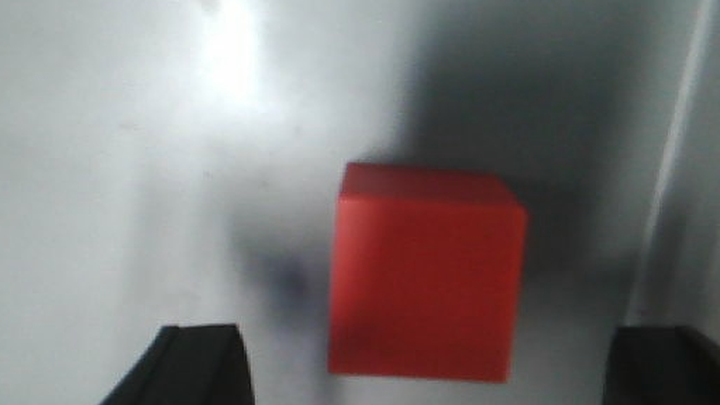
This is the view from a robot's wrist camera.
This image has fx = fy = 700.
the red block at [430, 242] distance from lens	13.2 centimeters
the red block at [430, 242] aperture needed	3.6 centimeters
